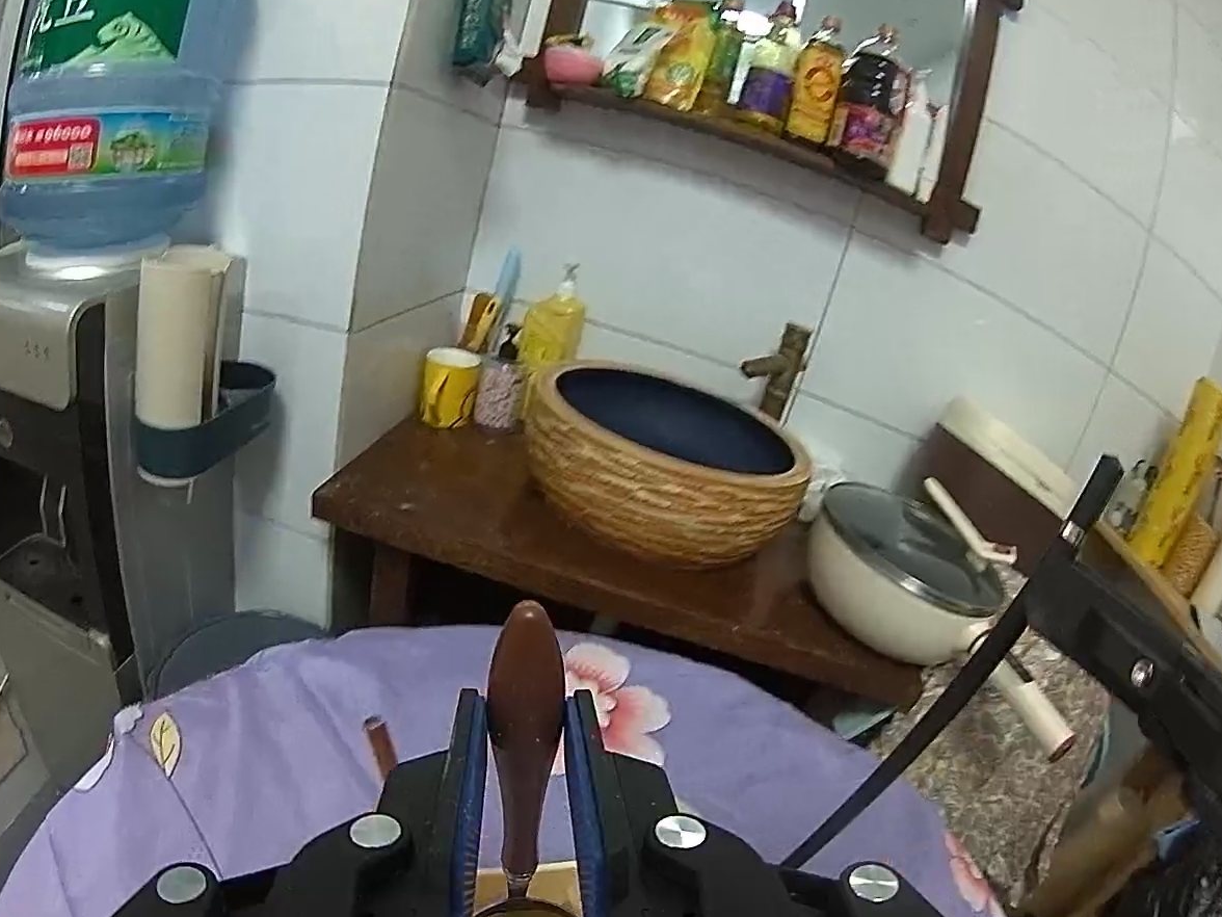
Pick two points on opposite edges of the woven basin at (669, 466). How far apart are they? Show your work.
Actual size ≈ 36.1 cm
Edges: (521, 420), (794, 521)
Size in the image = √((794 − 521)² + (521 − 420)²) = 291 px
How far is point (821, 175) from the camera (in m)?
0.814
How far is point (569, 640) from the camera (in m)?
0.610
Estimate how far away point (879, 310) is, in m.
0.892
